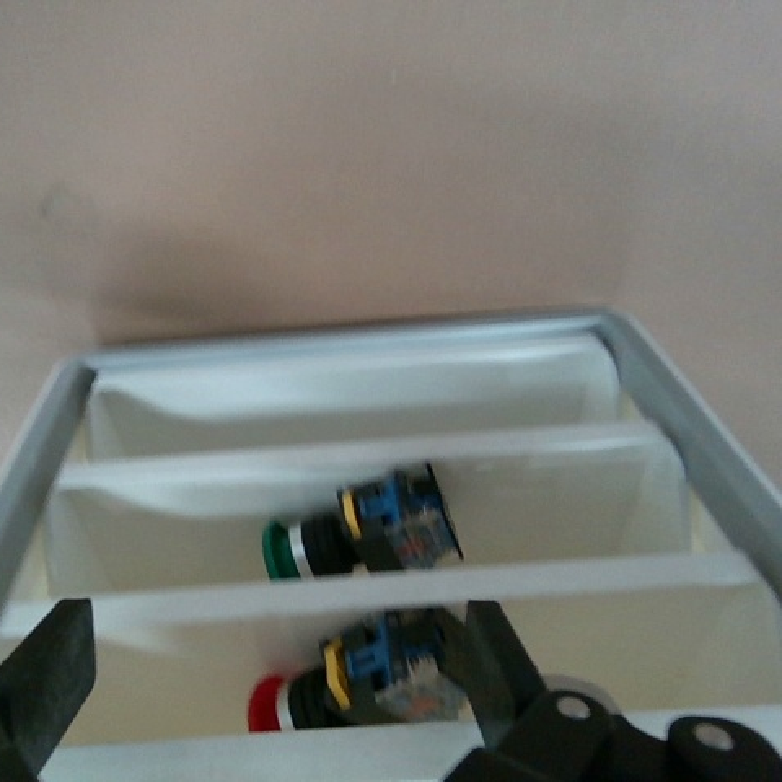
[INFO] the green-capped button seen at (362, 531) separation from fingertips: 3.6 inches.
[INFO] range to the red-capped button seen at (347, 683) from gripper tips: 2.1 inches.
